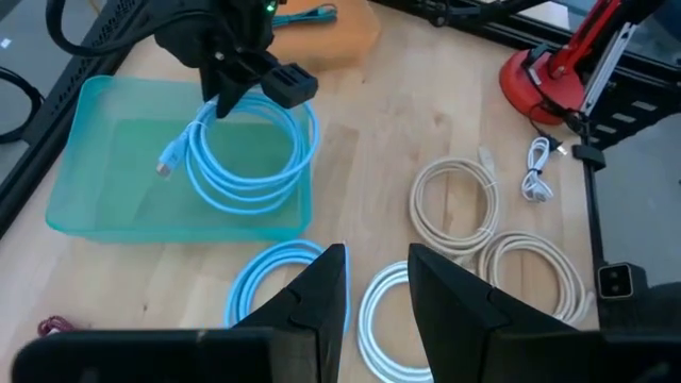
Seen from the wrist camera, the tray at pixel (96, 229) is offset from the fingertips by 290 millimeters left.
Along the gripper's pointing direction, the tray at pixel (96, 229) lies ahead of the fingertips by 252 millimeters.
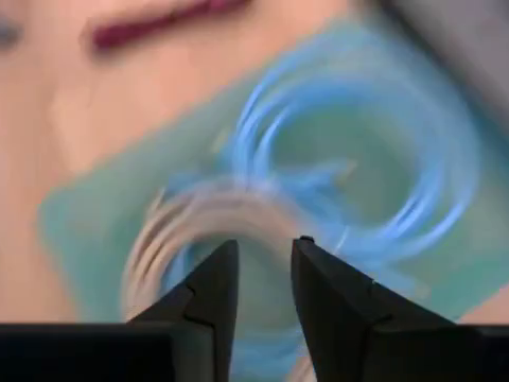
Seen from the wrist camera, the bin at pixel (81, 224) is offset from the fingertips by 129 millimeters left.
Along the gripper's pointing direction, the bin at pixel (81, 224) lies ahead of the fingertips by 152 millimeters.
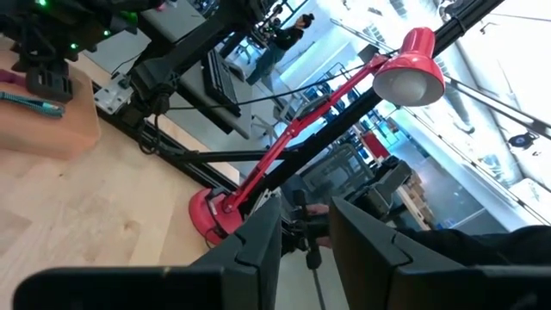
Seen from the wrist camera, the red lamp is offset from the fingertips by 215 millimeters right.
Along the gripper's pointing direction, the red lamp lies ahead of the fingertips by 392 millimeters.
